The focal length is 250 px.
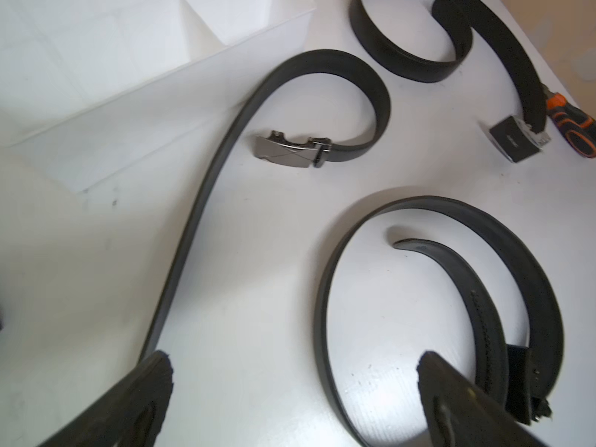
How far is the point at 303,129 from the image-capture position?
31.7 centimetres

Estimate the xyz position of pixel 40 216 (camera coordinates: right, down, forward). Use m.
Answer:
(-0.235, -0.006, 0.225)

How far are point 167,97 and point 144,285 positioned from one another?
0.540ft

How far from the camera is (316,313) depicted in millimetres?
254

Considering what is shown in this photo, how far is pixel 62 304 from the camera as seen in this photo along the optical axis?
210 mm

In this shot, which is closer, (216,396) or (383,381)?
(216,396)

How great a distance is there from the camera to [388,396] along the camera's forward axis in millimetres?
249

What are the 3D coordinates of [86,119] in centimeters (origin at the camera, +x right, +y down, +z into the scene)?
(-16.3, -7.5, 19.0)

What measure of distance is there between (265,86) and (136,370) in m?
0.29

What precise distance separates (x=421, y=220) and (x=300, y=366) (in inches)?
8.51

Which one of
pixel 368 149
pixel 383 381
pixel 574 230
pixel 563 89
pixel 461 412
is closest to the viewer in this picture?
pixel 461 412

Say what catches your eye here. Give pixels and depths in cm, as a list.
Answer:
- long belt [210,173]: 24.7 cm

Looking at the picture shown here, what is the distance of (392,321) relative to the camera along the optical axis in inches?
10.67

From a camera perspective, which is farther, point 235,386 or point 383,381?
point 383,381

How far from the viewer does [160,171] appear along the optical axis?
26.1cm

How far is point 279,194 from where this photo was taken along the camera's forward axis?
0.929 feet

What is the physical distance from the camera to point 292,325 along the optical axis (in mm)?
247

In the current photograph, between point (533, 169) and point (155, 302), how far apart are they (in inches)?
21.46
